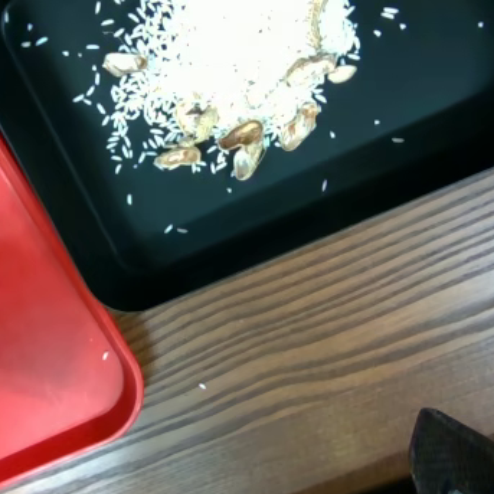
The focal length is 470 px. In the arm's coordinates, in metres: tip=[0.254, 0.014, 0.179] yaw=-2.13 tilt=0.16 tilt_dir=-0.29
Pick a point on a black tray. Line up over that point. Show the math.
Black tray: at (475, 91)
Going straight down, the gripper lands at: (200, 229)
Error right in the image ≈ 0.144 m
Error up in the image ≈ 0.079 m
Image right, in the arm's axes = (cos(yaw), sin(yaw)) = (cos(-2.13), sin(-2.13)) = (-0.531, -0.848)
Image up, in the arm's axes = (-sin(yaw), cos(yaw)) = (0.848, -0.531)
Move = error right × image right + error up × image up = 0.144 × (-0.531, -0.848) + 0.079 × (0.848, -0.531) = (-0.009, -0.164) m
Goal = tip + move = (0.254, 0.014) + (-0.009, -0.164) = (0.245, -0.150) m
Distance to move = √((-0.009)² + (-0.164)²) = 0.164 m
Already lined up (within 0.02 m)? 0.164 ≥ 0.02, so no
